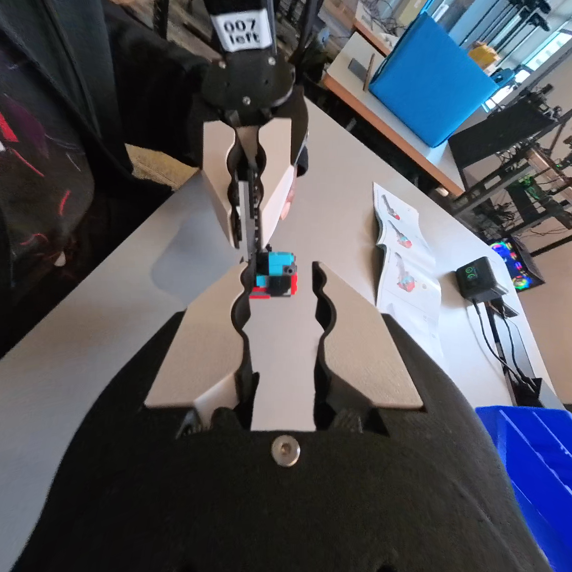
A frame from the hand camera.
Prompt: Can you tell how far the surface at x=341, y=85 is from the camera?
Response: Somewhere near 87.2 centimetres.

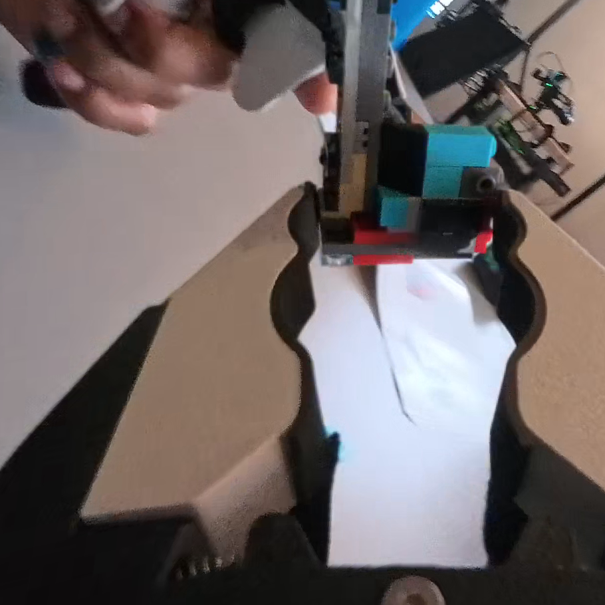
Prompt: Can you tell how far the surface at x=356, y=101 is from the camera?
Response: Somewhere near 12.2 centimetres.

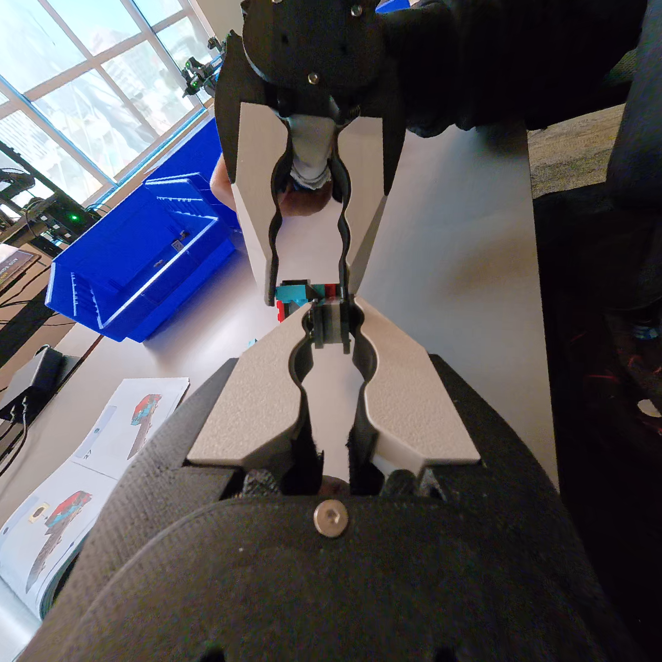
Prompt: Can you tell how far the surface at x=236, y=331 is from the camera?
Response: Somewhere near 29.8 centimetres.

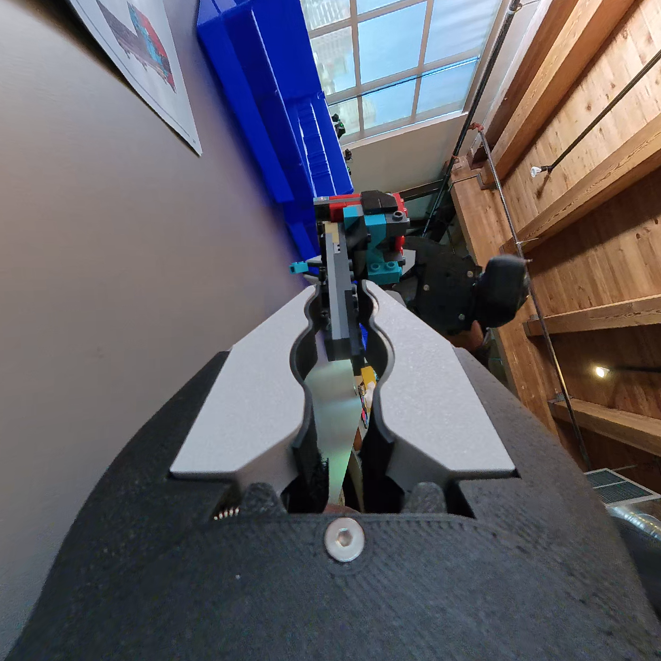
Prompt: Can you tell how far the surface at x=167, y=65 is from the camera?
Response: Somewhere near 19.8 centimetres.

